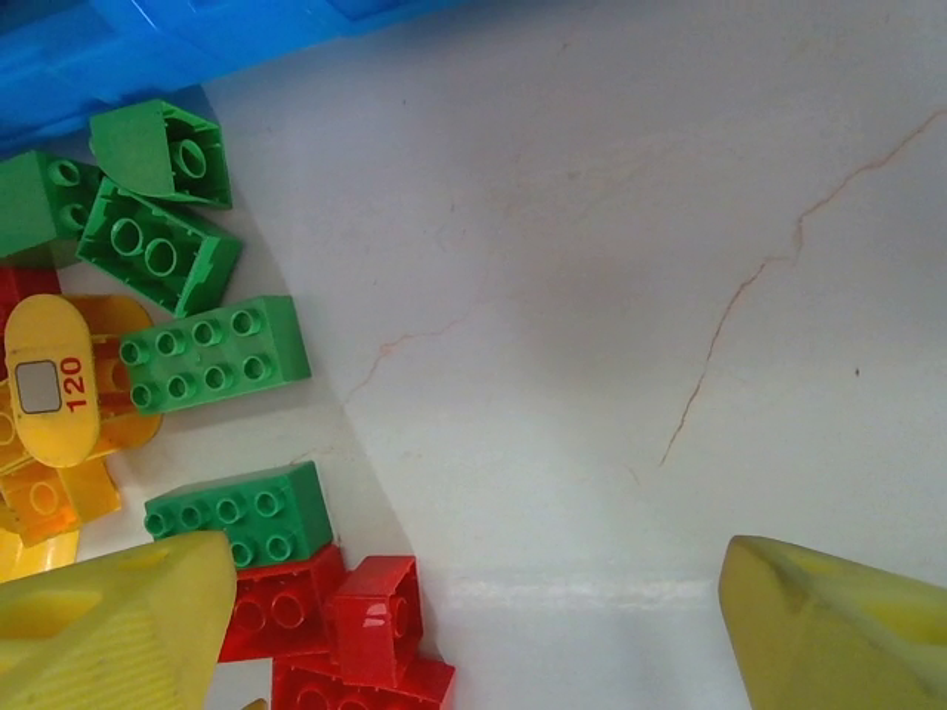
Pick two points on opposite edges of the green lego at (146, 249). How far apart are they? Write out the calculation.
Physical size: about 5.3 cm
Edges: (87, 224), (227, 284)
Size in pixels = sqrt((227 - 87)^2 + (284 - 224)^2) = 152 px
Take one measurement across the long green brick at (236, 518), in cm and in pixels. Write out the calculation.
Physical size: about 3.2 cm
Edges: (228, 478), (246, 567)
Size in pixels = sqrt((246 - 228)^2 + (567 - 478)^2) = 91 px
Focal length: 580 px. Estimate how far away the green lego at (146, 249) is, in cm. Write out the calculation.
Depth = focal length * physical size / size in pixels = 580 * 5.3 / 152 = 20.2 cm
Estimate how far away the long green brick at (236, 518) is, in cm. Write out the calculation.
Depth = focal length * physical size / size in pixels = 580 * 3.2 / 91 = 20.4 cm
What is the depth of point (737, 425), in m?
0.184
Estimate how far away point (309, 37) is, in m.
0.177
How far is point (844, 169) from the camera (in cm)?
17.1
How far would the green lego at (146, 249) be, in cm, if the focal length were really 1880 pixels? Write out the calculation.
Depth = focal length * physical size / size in pixels = 1880 * 5.3 / 152 = 65.6 cm
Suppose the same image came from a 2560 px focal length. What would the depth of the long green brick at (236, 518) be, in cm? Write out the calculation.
Depth = focal length * physical size / size in pixels = 2560 * 3.2 / 91 = 90.0 cm
